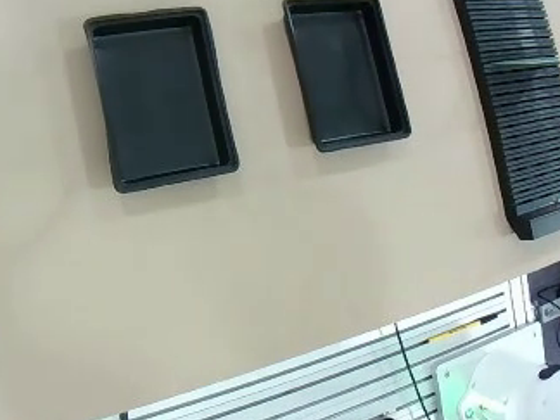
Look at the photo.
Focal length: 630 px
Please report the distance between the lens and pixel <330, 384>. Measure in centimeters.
~88.9 cm

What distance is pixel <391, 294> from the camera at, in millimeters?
~780 mm

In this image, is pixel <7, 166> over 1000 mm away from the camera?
No

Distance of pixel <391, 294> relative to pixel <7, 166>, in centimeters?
~48.4 cm

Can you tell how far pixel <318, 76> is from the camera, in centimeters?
~75.4 cm

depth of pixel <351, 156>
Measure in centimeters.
~76.7 cm

